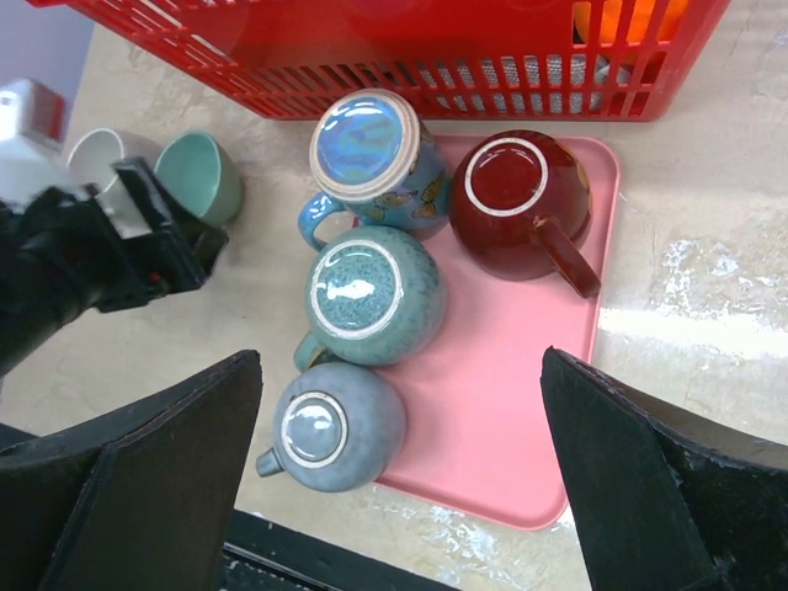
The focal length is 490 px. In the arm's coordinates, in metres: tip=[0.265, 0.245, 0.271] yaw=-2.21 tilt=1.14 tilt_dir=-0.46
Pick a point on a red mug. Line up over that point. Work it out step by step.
Red mug: at (521, 197)
Spot straight below the gripper: (523, 393)
Error right in the image ≈ 0.019 m
Error up in the image ≈ 0.124 m
Image right, in the arm's axes = (cos(yaw), sin(yaw)) = (cos(-2.21), sin(-2.21)) = (-0.597, -0.803)
Image up, in the arm's axes = (-sin(yaw), cos(yaw)) = (0.803, -0.597)
Move = error right · image right + error up · image up = 0.019 · (-0.597, -0.803) + 0.124 · (0.803, -0.597) = (0.088, -0.089) m
New position = tip + move = (0.265, 0.245) + (0.088, -0.089) = (0.353, 0.156) m
Distance to move = √(0.088² + (-0.089)²) = 0.125 m
Already lined up (within 0.02 m)? 0.125 ≥ 0.02, so no
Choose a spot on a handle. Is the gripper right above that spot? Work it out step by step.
Handle: at (570, 264)
Spot straight below the gripper: (523, 393)
Error right in the image ≈ 0.045 m
Error up in the image ≈ 0.083 m
Image right, in the arm's axes = (cos(yaw), sin(yaw)) = (cos(-2.21), sin(-2.21)) = (-0.597, -0.803)
Image up, in the arm's axes = (-sin(yaw), cos(yaw)) = (0.803, -0.597)
Move = error right · image right + error up · image up = 0.045 · (-0.597, -0.803) + 0.083 · (0.803, -0.597) = (0.040, -0.086) m
New position = tip + move = (0.265, 0.245) + (0.040, -0.086) = (0.305, 0.159) m
Distance to move = √(0.040² + (-0.086)²) = 0.095 m
Lined up (within 0.02 m)? 0.095 ≥ 0.02, so no
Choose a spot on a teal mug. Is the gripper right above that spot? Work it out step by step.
Teal mug: at (195, 169)
Spot straight below the gripper: (523, 393)
Error right in the image ≈ -0.309 m
Error up in the image ≈ 0.229 m
Image right, in the arm's axes = (cos(yaw), sin(yaw)) = (cos(-2.21), sin(-2.21)) = (-0.597, -0.803)
Image up, in the arm's axes = (-sin(yaw), cos(yaw)) = (0.803, -0.597)
Move = error right · image right + error up · image up = -0.309 · (-0.597, -0.803) + 0.229 · (0.803, -0.597) = (0.368, 0.111) m
New position = tip + move = (0.265, 0.245) + (0.368, 0.111) = (0.633, 0.356) m
Distance to move = √(0.368² + 0.111²) = 0.384 m
Lined up (within 0.02 m)? 0.384 ≥ 0.02, so no
